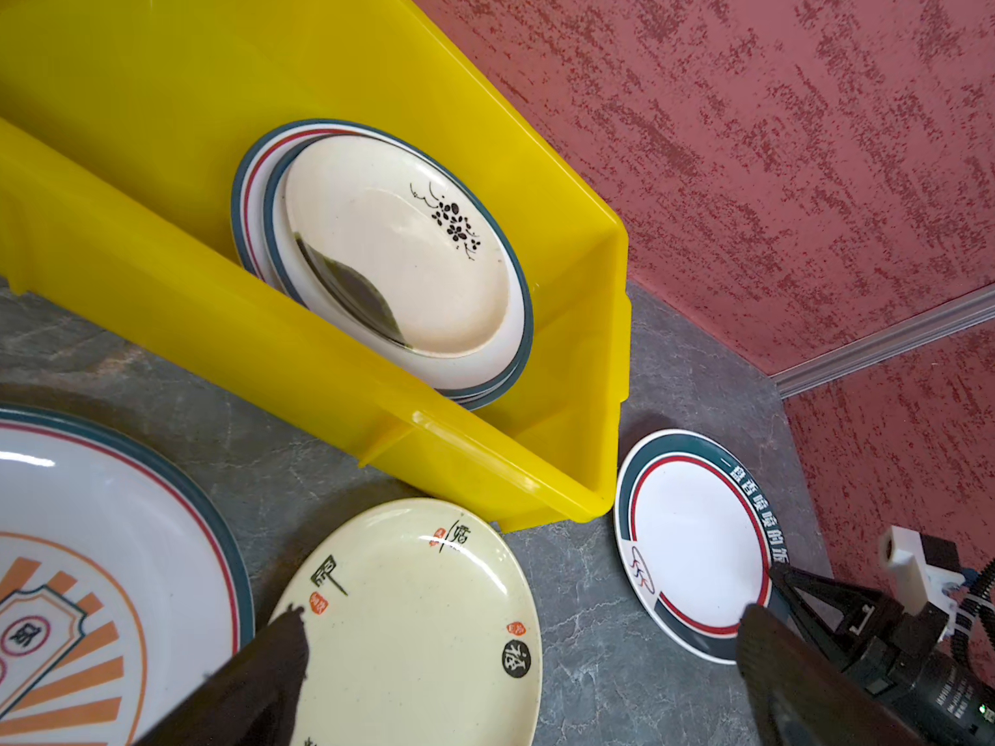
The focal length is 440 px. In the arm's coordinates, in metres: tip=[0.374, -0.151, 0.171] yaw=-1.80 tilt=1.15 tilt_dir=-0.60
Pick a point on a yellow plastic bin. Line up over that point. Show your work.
Yellow plastic bin: pixel (86, 109)
Where the gripper would land: (298, 655)
Error right in the picture ≈ -0.160 m
Error up in the picture ≈ 0.224 m
Picture right, in the arm's axes = (cos(yaw), sin(yaw)) = (cos(-1.80), sin(-1.80)) = (-0.227, -0.974)
Picture up, in the arm's axes = (-sin(yaw), cos(yaw)) = (0.974, -0.227)
Move = error right × picture right + error up × picture up = -0.160 × (-0.227, -0.974) + 0.224 × (0.974, -0.227) = (0.254, 0.105) m
Goal = tip + move = (0.374, -0.151) + (0.254, 0.105) = (0.628, -0.046) m
Length of the move = √(0.254² + 0.105²) = 0.275 m
Lined up to begin with (within 0.02 m)? 0.275 ≥ 0.02, so no
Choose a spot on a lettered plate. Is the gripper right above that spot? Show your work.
Lettered plate: pixel (698, 532)
Where the gripper would land: (298, 655)
Error right in the picture ≈ 0.318 m
Error up in the picture ≈ 0.094 m
Picture right, in the arm's axes = (cos(yaw), sin(yaw)) = (cos(-1.80), sin(-1.80)) = (-0.227, -0.974)
Picture up, in the arm's axes = (-sin(yaw), cos(yaw)) = (0.974, -0.227)
Move = error right × picture right + error up × picture up = 0.318 × (-0.227, -0.974) + 0.094 × (0.974, -0.227) = (0.019, -0.331) m
Goal = tip + move = (0.374, -0.151) + (0.019, -0.331) = (0.393, -0.482) m
Length of the move = √(0.019² + (-0.331)²) = 0.332 m
Lined up (within 0.02 m)? 0.332 ≥ 0.02, so no
